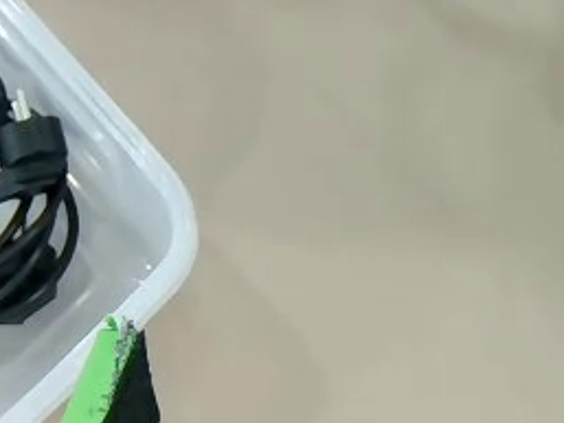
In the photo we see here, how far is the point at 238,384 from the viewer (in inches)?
17.18

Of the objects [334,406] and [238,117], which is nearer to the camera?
[334,406]

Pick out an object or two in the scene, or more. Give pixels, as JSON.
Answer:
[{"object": "clear plastic bin", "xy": [145, 193]}]

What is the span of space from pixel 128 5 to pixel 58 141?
146 millimetres

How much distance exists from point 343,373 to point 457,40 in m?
0.233

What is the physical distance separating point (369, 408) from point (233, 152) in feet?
0.560

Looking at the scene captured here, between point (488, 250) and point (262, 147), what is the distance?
150 mm

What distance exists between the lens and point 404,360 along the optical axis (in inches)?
17.56

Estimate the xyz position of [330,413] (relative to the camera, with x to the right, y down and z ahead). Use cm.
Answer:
(2.5, 11.3, 43.4)

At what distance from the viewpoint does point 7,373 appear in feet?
1.389

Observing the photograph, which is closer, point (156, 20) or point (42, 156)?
point (42, 156)

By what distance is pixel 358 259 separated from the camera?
1.517 feet

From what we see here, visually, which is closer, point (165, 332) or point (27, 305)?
point (27, 305)

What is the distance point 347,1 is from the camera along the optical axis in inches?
20.35

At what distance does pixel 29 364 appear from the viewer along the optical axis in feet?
1.399

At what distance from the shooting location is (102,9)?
0.503m

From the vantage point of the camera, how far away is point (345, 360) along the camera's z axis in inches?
17.48

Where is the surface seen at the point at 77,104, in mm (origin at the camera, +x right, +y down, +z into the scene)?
(-98, -50, 369)
